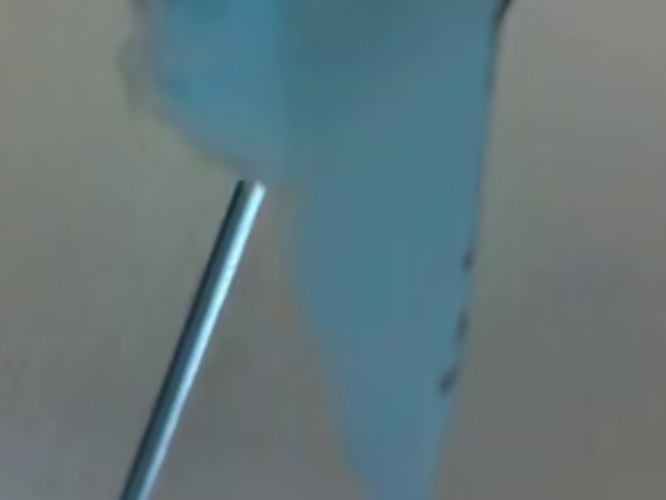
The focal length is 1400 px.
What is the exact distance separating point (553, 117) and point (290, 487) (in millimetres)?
82

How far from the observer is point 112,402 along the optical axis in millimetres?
222

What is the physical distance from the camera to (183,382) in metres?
0.223

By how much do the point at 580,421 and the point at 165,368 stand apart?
0.065m

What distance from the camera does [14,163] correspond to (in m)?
0.241

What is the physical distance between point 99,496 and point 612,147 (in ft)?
0.348

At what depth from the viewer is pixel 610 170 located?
0.808 feet

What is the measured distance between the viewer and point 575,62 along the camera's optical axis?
257 millimetres

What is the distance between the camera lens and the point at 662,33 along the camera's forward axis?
0.261 meters

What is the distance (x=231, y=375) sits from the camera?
0.224 metres

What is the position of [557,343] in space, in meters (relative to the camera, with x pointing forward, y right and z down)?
(0.231, 0.036, 0.015)

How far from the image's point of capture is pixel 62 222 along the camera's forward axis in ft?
0.773

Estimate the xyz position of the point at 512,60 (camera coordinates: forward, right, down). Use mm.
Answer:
(256, 33, -35)

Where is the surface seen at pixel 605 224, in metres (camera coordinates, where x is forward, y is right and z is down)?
(0.241, 0.046, -0.004)

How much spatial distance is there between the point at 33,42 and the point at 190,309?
2.42 inches

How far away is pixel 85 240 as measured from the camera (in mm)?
234

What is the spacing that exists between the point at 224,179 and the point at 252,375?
0.037 metres
